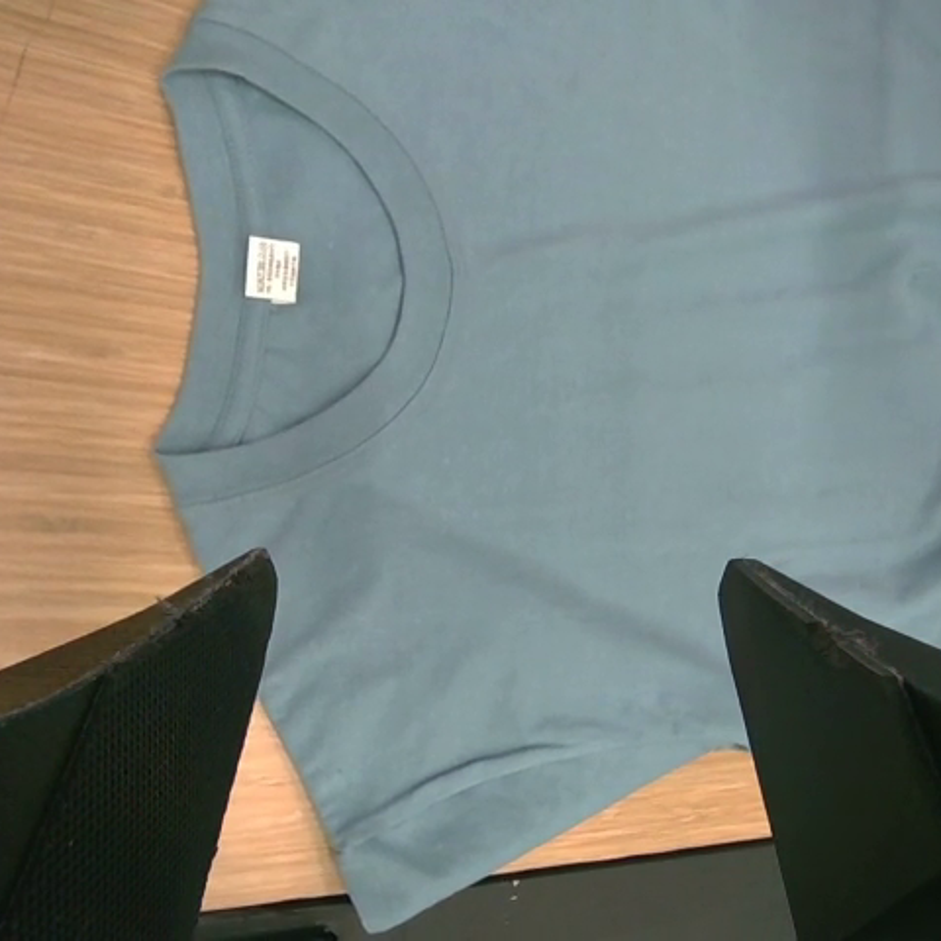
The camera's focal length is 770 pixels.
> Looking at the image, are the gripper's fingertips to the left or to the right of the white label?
right
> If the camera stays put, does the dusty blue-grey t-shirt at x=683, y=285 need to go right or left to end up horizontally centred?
left
